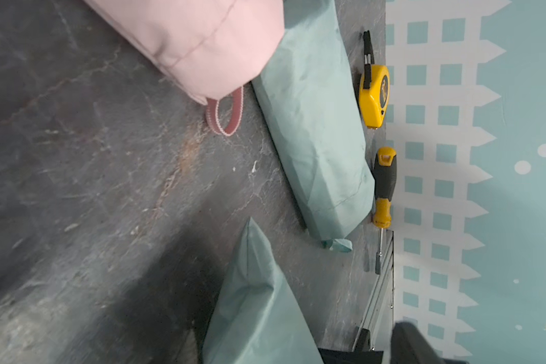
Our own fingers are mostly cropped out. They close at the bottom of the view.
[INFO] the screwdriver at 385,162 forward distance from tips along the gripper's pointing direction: 14 in
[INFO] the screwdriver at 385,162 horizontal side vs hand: right
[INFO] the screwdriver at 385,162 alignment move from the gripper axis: 5 in right / 5 in down
